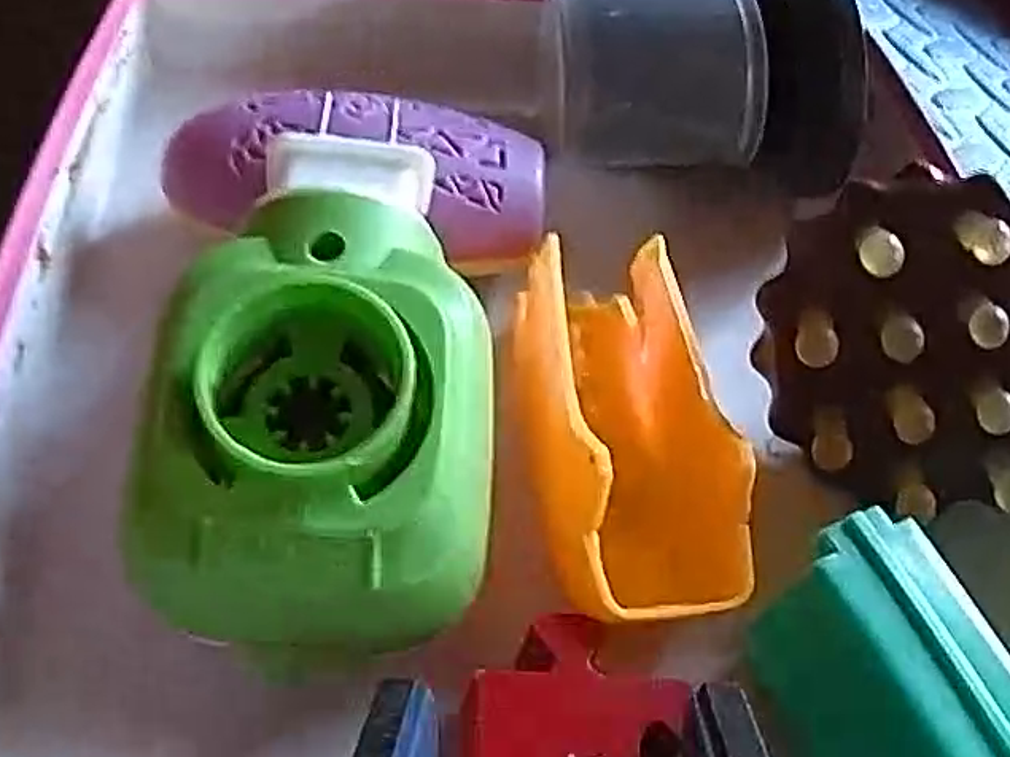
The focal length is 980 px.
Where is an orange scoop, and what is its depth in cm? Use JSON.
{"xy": [644, 477], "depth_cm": 14.7}
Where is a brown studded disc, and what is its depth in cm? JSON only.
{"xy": [928, 326], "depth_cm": 14.9}
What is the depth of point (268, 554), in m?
0.115
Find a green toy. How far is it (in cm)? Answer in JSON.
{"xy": [309, 469], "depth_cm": 11.3}
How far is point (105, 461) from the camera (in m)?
0.154
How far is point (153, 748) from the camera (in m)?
0.129
